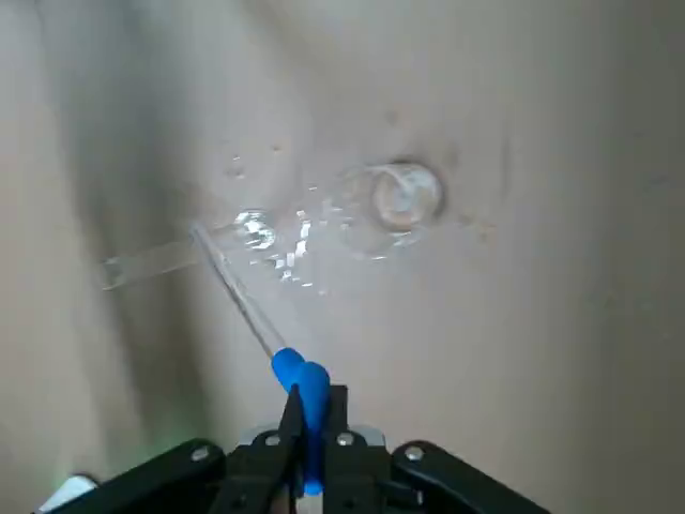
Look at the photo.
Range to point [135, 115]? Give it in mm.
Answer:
approximately 624 mm
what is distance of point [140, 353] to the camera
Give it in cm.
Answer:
approximately 75.0 cm
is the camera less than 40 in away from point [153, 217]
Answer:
yes
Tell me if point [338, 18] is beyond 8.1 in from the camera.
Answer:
yes
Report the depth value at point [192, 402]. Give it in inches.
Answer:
approximately 28.6 in
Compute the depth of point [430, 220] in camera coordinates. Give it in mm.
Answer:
approximately 490 mm
